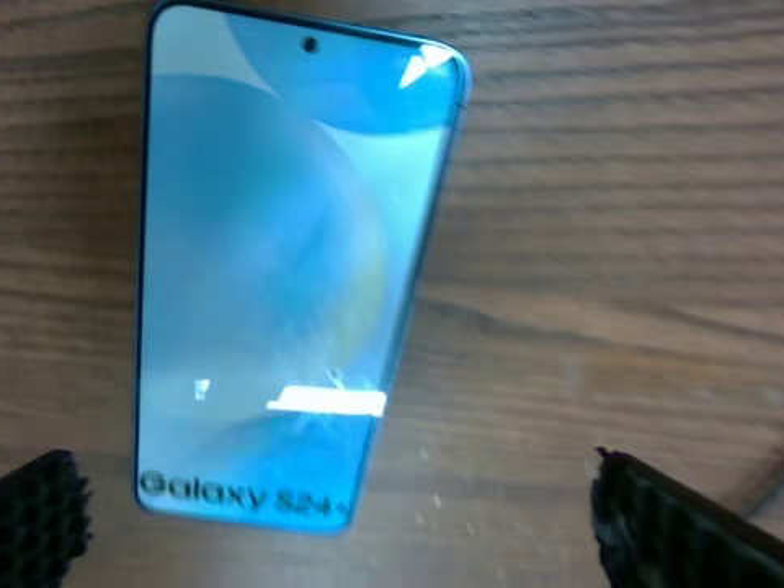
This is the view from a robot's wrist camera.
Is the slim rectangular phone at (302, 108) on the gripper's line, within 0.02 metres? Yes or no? No
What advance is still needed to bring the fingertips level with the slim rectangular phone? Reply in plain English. Ignoring sideways offset, the slim rectangular phone is ahead of the fingertips along the gripper's pointing direction by 0.061 metres.
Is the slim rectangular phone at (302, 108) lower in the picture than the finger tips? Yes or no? No.
